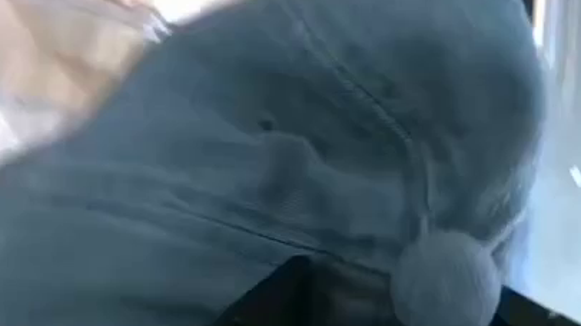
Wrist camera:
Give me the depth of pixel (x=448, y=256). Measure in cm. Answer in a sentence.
Pixel (x=448, y=256) sits about 7.3 centimetres away.

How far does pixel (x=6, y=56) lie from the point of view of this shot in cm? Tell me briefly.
23.8 centimetres or so.

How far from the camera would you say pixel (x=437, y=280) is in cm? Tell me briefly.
Looks like 7.2 centimetres.

